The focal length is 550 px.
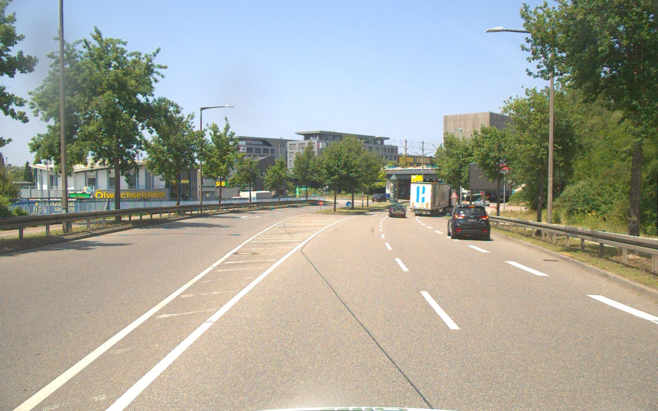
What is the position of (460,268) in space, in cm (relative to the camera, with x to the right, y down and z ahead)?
(308, 154, 1349)

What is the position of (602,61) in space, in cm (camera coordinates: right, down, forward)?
(690, -346, 1423)

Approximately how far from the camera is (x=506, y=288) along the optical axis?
10267 millimetres

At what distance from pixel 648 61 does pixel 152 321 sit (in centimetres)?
1461

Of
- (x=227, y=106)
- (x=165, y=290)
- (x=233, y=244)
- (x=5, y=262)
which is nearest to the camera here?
(x=165, y=290)

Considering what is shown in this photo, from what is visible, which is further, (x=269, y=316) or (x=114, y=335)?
(x=269, y=316)

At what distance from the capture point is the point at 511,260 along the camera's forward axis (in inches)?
622

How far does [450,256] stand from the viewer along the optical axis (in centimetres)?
1671

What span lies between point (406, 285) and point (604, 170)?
1980 cm

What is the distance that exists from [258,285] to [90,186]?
60248mm

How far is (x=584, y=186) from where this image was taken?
37403mm

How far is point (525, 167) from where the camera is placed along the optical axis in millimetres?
28960

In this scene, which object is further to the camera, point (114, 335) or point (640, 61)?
point (640, 61)

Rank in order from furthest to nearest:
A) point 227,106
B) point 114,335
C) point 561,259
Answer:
point 227,106, point 561,259, point 114,335

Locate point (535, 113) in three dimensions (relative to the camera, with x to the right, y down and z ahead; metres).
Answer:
(9.44, -3.97, 26.00)

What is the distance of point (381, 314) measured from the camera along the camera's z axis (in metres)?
7.76

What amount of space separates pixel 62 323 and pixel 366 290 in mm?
5010

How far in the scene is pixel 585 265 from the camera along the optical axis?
14199 mm

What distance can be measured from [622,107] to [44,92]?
2334 cm

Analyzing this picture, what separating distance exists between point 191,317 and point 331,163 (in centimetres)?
5531

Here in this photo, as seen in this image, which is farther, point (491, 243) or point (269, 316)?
point (491, 243)

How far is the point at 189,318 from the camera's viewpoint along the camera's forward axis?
725 cm

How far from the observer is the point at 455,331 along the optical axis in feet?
22.0
